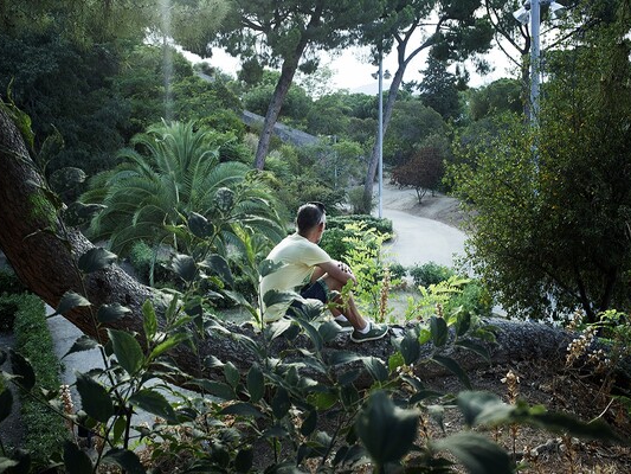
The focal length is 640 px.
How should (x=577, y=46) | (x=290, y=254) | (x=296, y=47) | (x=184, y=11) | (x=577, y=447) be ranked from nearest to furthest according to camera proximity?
(x=577, y=447) < (x=290, y=254) < (x=577, y=46) < (x=184, y=11) < (x=296, y=47)

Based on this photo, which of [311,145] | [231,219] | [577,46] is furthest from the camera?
[311,145]

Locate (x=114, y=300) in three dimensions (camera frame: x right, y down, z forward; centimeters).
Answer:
(-95, 30, 301)

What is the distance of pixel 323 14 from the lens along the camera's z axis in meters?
17.1

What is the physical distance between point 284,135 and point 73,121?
1406cm

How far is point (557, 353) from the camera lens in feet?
11.9

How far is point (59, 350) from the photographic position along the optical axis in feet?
26.7

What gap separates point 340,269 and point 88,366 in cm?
535

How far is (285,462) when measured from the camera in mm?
823

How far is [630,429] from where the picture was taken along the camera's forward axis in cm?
269

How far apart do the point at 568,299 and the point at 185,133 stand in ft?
24.6

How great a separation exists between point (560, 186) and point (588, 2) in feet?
6.60

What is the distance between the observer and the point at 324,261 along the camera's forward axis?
3.11m

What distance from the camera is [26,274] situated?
2.93 m

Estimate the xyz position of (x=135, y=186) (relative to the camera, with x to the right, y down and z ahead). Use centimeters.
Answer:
(-298, -83, 1055)

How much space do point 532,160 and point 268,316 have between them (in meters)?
4.38

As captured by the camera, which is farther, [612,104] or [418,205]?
[418,205]

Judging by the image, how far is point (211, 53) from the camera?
17587mm

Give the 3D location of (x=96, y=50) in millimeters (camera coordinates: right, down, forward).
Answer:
(-6396, -5446, 18633)

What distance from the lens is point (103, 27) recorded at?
19.2 feet

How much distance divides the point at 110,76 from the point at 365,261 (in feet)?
54.0

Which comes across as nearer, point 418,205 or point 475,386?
point 475,386

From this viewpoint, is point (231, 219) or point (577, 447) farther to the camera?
point (577, 447)
